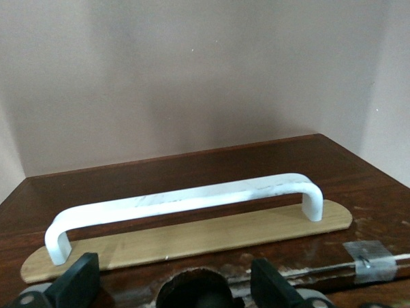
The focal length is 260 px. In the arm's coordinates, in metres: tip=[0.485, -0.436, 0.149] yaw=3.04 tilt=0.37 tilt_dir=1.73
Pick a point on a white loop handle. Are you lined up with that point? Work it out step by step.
White loop handle: pixel (185, 201)
Spot straight below the gripper: (177, 266)
Error right in the image ~ 0.006 m
Error up in the image ~ 0.047 m
Image right, in the arm's axes = (cos(yaw), sin(yaw)) = (cos(3.04), sin(3.04)) = (-0.995, 0.101)
Image up, in the arm's axes = (-sin(yaw), cos(yaw)) = (-0.101, -0.995)
Move = error right * image right + error up * image up = 0.006 * (-0.995, 0.101) + 0.047 * (-0.101, -0.995) = (-0.011, -0.046) m
Goal = tip + move = (0.485, -0.436) + (-0.011, -0.046) = (0.474, -0.482) m
Distance to move = sqrt((-0.011)**2 + (-0.046)**2) = 0.047 m
Lined up (within 0.02 m)? 0.047 >= 0.02, so no
